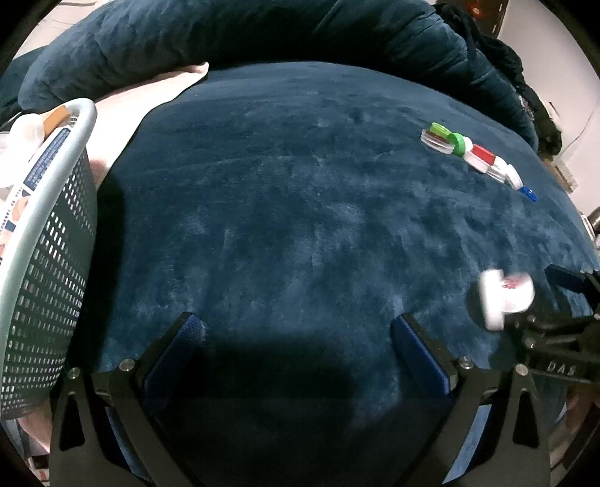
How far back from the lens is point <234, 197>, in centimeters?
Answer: It's about 12.8 centimeters away.
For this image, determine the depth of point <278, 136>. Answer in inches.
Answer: Looks like 6.5 inches.
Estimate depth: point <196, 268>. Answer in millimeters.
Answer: Somewhere near 104 millimeters.
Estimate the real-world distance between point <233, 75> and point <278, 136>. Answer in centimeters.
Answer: About 25.0 centimeters.
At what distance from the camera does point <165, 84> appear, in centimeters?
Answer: Around 25.6 centimeters.
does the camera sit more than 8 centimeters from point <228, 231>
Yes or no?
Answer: yes
